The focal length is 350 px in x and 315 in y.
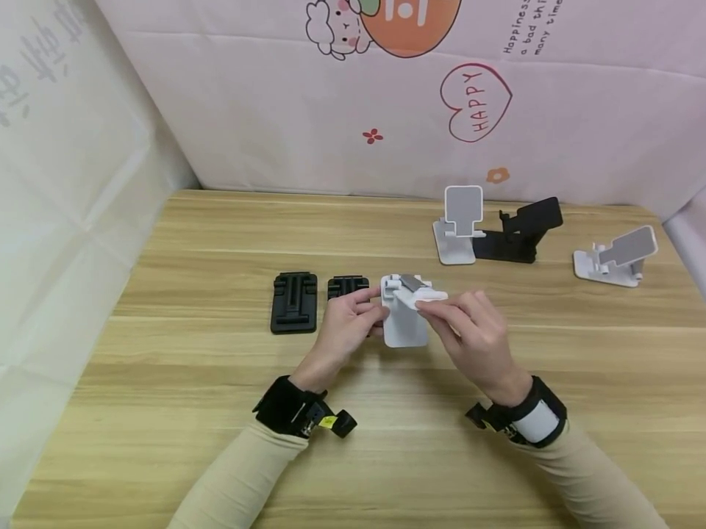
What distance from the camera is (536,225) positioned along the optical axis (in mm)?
559

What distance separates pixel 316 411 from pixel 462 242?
0.419 m

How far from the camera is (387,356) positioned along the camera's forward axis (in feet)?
1.757

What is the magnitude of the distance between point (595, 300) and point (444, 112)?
442 mm

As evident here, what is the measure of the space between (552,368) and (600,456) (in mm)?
171

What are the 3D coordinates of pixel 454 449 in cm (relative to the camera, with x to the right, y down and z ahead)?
(13.7, 27.8, 46.3)

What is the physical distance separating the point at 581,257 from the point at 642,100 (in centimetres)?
29.8

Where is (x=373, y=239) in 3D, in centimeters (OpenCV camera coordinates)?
(3.9, -5.3, 66.6)

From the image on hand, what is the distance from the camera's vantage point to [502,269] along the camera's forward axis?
62.5 cm

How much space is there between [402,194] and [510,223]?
238 millimetres

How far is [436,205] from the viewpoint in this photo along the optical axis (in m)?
0.725

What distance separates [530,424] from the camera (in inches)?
13.67

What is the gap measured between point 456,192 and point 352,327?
0.320m

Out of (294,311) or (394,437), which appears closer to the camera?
(394,437)

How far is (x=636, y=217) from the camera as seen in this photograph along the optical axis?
0.698 m

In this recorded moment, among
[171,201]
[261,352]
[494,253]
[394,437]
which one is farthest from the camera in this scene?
[171,201]

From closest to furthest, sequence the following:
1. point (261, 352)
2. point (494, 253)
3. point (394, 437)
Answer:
1. point (394, 437)
2. point (261, 352)
3. point (494, 253)

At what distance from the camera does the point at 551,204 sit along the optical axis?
1.806ft

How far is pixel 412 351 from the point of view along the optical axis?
542mm

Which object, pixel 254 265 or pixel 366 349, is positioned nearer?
pixel 366 349

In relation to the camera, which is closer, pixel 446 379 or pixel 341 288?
pixel 446 379

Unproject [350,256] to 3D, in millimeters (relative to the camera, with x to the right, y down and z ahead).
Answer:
(-4, -16, 639)

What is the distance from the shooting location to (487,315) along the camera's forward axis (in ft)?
1.139
